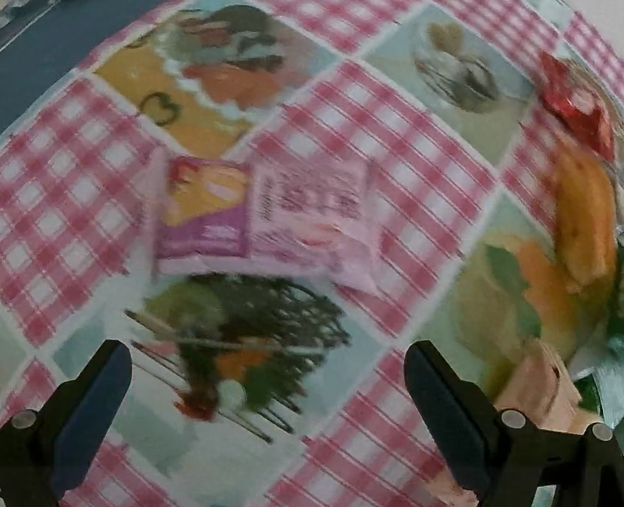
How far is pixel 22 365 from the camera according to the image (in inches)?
5.07

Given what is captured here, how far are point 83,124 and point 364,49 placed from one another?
18.2 cm

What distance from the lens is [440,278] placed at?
18.0 centimetres

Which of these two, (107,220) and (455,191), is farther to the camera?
(455,191)

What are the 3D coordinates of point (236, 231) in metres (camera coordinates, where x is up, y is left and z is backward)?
(0.008, 0.028, -0.132)

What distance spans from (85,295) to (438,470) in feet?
0.651

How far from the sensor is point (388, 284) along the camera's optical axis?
0.175 m

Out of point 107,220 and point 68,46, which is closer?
point 107,220

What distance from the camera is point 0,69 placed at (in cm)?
16.5

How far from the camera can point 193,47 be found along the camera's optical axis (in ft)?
0.624

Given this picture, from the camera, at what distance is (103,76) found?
17.6 centimetres

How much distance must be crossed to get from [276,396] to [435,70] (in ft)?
0.735

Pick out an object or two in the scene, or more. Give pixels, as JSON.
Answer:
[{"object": "red packet", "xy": [573, 100]}]

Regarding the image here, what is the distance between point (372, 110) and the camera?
0.649 ft

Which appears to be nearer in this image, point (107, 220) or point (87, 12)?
point (107, 220)

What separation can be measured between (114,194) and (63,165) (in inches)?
1.59

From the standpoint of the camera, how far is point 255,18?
204 mm

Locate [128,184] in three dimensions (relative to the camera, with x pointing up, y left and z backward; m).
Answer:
(0.035, 0.092, -0.164)
